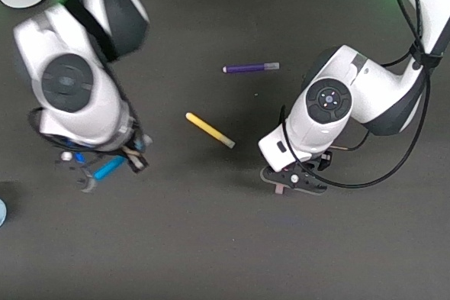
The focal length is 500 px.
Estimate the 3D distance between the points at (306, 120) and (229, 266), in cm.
41.1
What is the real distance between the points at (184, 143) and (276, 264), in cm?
33.3
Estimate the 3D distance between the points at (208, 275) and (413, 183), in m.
0.48
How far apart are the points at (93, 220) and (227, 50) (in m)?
0.50
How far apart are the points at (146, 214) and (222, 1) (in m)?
0.56
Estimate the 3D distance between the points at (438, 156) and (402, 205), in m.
0.14
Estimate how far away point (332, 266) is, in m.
1.01
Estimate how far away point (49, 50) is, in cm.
58.4
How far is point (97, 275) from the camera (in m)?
1.03
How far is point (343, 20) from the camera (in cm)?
121.5
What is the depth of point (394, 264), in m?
1.01
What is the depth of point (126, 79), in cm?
118.3
